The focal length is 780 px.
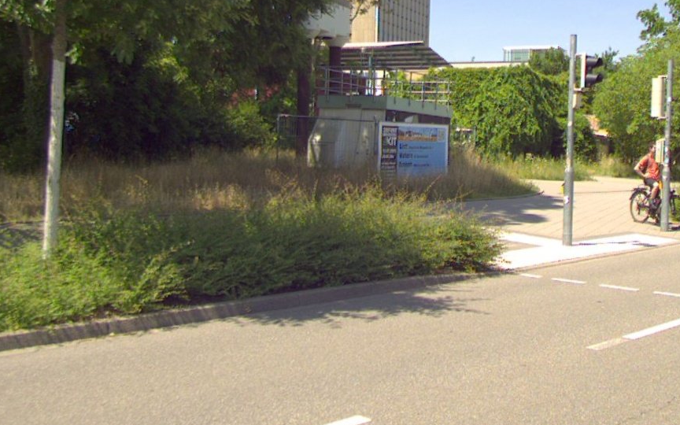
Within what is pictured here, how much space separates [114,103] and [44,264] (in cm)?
1725

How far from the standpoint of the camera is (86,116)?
2304 centimetres

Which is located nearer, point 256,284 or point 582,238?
point 256,284

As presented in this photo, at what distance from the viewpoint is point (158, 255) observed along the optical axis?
7.51 m

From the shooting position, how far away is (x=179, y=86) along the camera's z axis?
52.7ft

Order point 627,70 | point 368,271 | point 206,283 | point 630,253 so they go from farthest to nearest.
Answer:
point 627,70, point 630,253, point 368,271, point 206,283

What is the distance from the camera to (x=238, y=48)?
53.6 feet

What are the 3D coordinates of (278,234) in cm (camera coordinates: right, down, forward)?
(-63, 21, 831)

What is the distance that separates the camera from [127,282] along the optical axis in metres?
7.13

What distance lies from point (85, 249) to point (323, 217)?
2401 mm

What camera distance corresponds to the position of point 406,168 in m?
23.2

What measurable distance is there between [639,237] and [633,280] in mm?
5215

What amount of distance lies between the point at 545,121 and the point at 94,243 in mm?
40464

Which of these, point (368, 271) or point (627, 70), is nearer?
point (368, 271)

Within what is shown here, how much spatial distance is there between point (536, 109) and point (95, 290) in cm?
4018

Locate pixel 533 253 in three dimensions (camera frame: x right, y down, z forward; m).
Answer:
(3.00, 0.60, 11.92)

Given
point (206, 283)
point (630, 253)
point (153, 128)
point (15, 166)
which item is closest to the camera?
point (206, 283)

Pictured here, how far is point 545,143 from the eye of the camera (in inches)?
1816

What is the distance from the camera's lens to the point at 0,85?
22.8 m

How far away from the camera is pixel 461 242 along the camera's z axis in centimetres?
999

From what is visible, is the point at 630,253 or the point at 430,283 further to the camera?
the point at 630,253

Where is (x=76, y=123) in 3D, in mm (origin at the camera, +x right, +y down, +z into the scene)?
(-7494, -2483, 22970)

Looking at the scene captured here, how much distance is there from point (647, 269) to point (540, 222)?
5.32 meters
